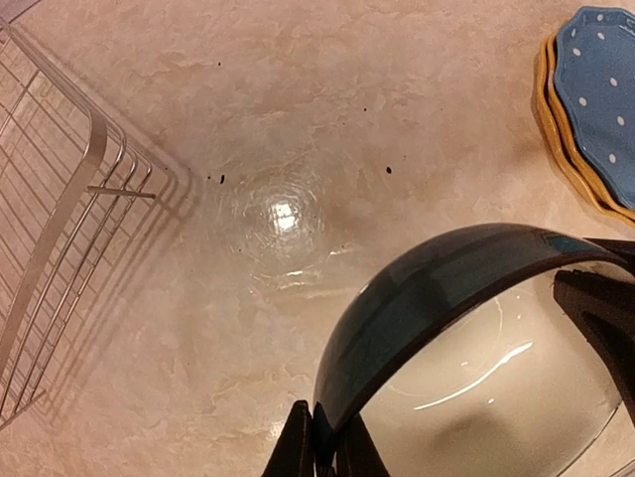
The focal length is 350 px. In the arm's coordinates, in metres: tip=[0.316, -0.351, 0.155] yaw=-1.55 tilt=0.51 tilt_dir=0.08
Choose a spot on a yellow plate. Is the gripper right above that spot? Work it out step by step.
Yellow plate: pixel (591, 179)
Spot straight below the gripper: (322, 412)
Error right in the image ~ 0.195 m
Error up in the image ~ 0.096 m
Image right, in the arm's axes = (cos(yaw), sin(yaw)) = (cos(-1.55), sin(-1.55)) = (0.021, -1.000)
Image up, in the arm's axes = (-sin(yaw), cos(yaw)) = (1.000, 0.021)
Move = error right * image right + error up * image up = 0.195 * (0.021, -1.000) + 0.096 * (1.000, 0.021) = (0.100, -0.193) m
Goal = tip + move = (0.316, -0.351) + (0.100, -0.193) = (0.416, -0.544) m
Length of the move = sqrt(0.100**2 + (-0.193)**2) = 0.217 m
Lined up (within 0.02 m)? 0.217 >= 0.02, so no
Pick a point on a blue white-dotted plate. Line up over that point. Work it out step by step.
Blue white-dotted plate: pixel (593, 79)
Spot straight below the gripper: (322, 412)
Error right in the image ~ 0.217 m
Error up in the image ~ 0.179 m
Image right, in the arm's axes = (cos(yaw), sin(yaw)) = (cos(-1.55), sin(-1.55)) = (0.021, -1.000)
Image up, in the arm's axes = (-sin(yaw), cos(yaw)) = (1.000, 0.021)
Move = error right * image right + error up * image up = 0.217 * (0.021, -1.000) + 0.179 * (1.000, 0.021) = (0.184, -0.213) m
Goal = tip + move = (0.316, -0.351) + (0.184, -0.213) = (0.500, -0.564) m
Length of the move = sqrt(0.184**2 + (-0.213)**2) = 0.281 m
Lined up to begin with (within 0.02 m)? 0.281 >= 0.02, so no
